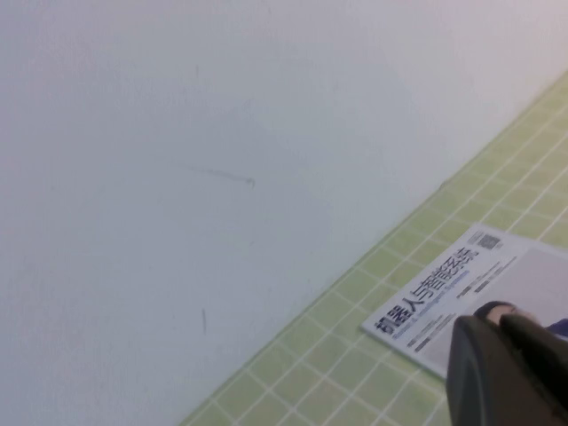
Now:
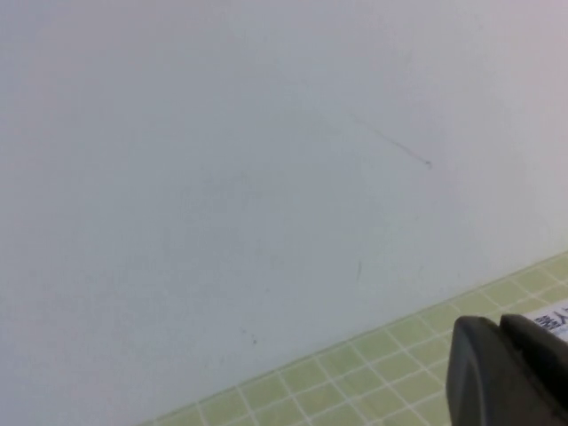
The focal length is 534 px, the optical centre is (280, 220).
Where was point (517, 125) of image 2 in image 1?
[325, 120]
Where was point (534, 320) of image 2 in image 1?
[388, 315]
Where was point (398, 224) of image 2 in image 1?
[229, 261]
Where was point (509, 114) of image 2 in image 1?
[313, 111]
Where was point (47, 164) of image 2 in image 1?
out of view
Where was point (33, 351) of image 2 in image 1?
out of view
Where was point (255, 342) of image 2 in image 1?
out of view
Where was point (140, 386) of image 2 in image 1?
out of view
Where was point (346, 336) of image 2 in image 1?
[206, 394]
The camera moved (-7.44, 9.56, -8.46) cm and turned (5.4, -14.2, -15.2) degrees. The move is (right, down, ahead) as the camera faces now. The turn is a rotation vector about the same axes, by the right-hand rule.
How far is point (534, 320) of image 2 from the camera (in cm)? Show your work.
Same point in image 1: (388, 315)
Lens distortion: small
With the camera's turn undone = (388, 315) rotated by (-5.4, 14.2, 15.2) degrees = (499, 424)
Disparity in y = 424 - 320 = 104 px
Pixels from centre = 424 - 220 = 204 px
Depth = (focal length · move down - pixels from centre · move ahead) / disparity = (534 · 9.56 - 204 · (-8.46)) / 104 = (5105.04 - (-1725.84)) / 104 = 6830.88 / 104 = 65.7 cm
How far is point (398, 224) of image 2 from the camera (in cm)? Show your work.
Same point in image 1: (229, 261)
Lens distortion: small
With the camera's turn undone = (229, 261) rotated by (-5.4, 14.2, 15.2) degrees = (345, 315)
Disparity in y = 315 - 224 = 91 px
Pixels from centre = 315 - 220 = 95 px
Depth = (focal length · move down - pixels from centre · move ahead) / disparity = (534 · 9.56 - 95 · (-8.46)) / 91 = (5105.04 - (-803.7)) / 91 = 5908.74 / 91 = 64.9 cm
